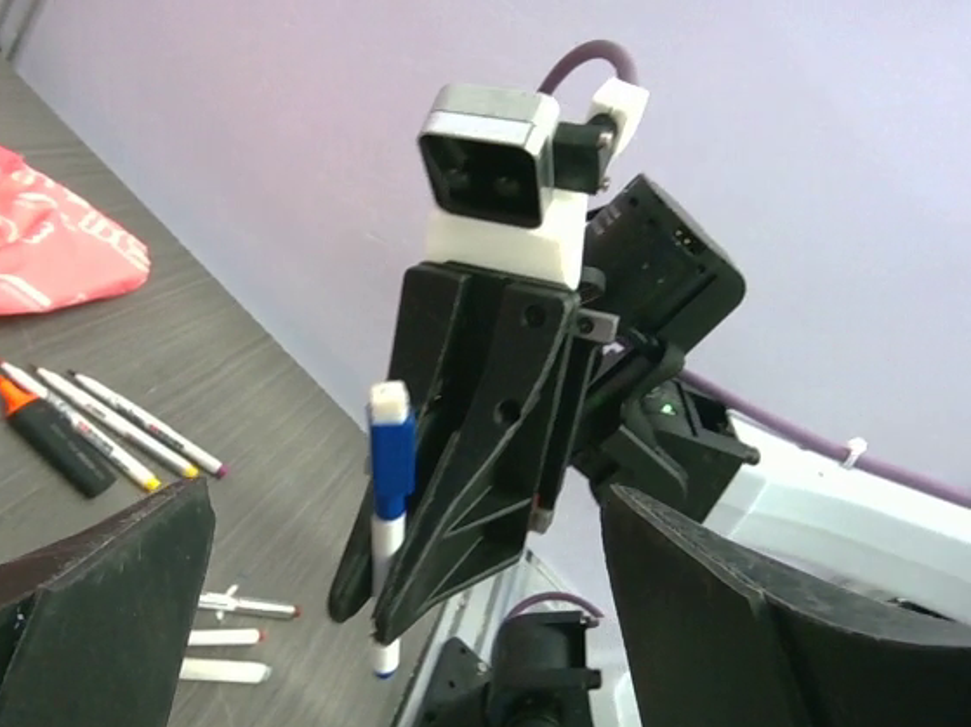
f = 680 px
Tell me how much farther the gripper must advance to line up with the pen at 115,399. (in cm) 24.2 cm
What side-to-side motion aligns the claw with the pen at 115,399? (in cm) left by 21.7 cm
